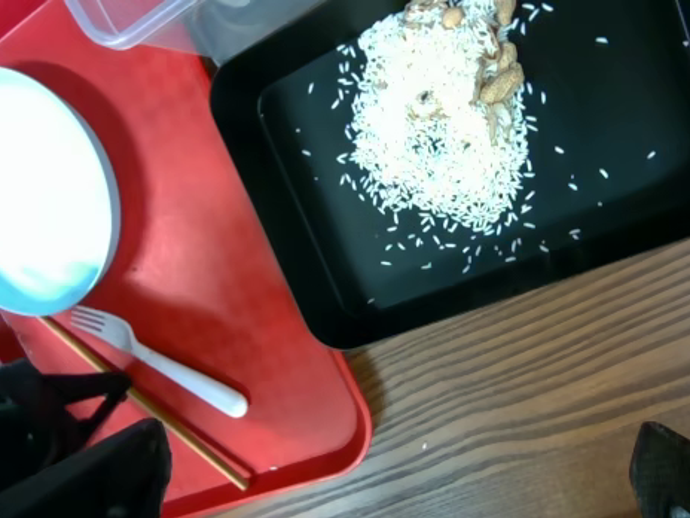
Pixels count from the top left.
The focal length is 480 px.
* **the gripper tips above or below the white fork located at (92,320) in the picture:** below
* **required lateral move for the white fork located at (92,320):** left
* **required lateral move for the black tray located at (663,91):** right
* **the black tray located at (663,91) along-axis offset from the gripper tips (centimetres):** 21
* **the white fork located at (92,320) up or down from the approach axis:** down
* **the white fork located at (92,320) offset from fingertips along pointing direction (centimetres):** 26
